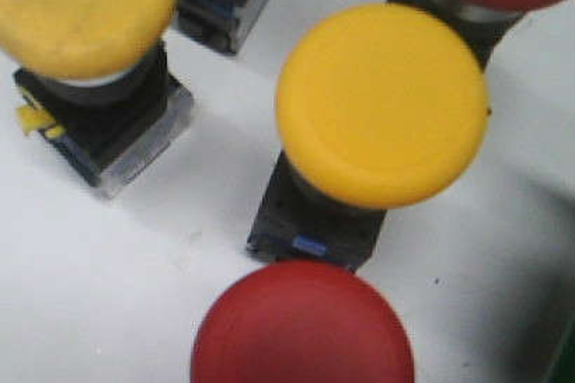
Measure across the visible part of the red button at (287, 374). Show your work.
True size ~ 3.7 cm
Endpoints: (191, 374), (413, 374)
Size in pixels = 413 - 191 = 222 px
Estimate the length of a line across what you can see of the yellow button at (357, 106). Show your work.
True size ~ 3.8 cm
Endpoints: (276, 106), (487, 106)
Size in pixels = 487 - 276 = 211 px
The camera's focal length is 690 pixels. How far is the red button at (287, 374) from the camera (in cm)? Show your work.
Distance from the camera = focal length * true size / size in pixels = 690 * 3.7 / 222 = 11.5 cm
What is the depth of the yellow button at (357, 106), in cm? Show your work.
Distance from the camera = focal length * true size / size in pixels = 690 * 3.8 / 211 = 12.4 cm
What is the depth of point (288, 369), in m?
0.115
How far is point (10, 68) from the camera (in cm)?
20.4
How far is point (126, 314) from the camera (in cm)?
19.2
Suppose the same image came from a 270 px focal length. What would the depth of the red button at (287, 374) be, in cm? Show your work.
Distance from the camera = focal length * true size / size in pixels = 270 * 3.7 / 222 = 4.5 cm
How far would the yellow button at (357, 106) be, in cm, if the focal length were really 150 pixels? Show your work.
Distance from the camera = focal length * true size / size in pixels = 150 * 3.8 / 211 = 2.7 cm
